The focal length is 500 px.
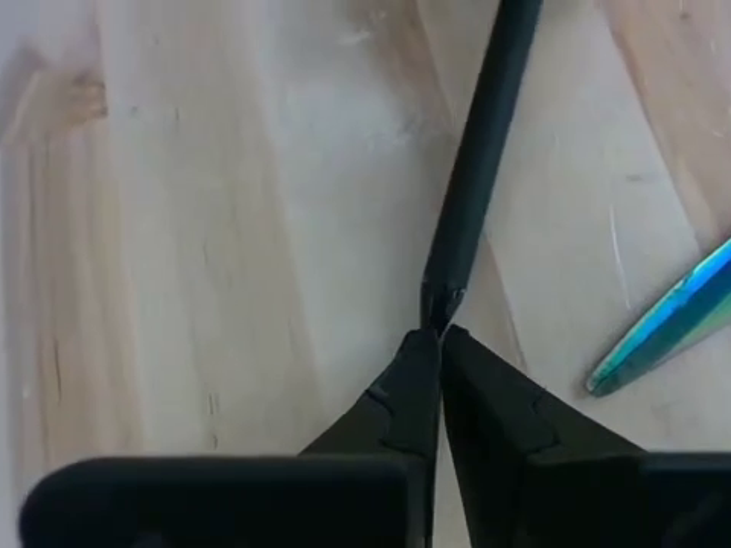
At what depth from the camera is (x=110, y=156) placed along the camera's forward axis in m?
0.124

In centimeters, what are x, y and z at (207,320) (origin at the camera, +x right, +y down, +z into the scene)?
(-3.4, 1.0, 11.0)

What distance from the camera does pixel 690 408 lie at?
0.088 metres

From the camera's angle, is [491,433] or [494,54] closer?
[491,433]

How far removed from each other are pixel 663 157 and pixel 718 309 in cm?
3.3

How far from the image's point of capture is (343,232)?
10.8cm

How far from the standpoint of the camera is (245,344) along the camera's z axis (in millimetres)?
107

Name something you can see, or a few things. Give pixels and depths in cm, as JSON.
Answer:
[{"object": "black pen", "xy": [474, 168], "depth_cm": 10.0}, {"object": "worktop", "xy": [192, 229], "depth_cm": 11.6}]

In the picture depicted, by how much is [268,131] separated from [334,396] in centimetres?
6.2

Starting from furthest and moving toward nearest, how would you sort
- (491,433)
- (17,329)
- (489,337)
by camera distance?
(17,329) → (489,337) → (491,433)

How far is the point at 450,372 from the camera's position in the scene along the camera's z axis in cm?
8.8

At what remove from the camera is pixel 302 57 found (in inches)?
4.70

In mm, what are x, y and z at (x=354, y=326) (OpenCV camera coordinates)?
(-2, 11, 104)

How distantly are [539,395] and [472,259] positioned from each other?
0.035 meters

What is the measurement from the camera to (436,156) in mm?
108

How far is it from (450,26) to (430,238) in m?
0.051

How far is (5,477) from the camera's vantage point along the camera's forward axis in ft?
0.367

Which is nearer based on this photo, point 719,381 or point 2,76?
point 719,381
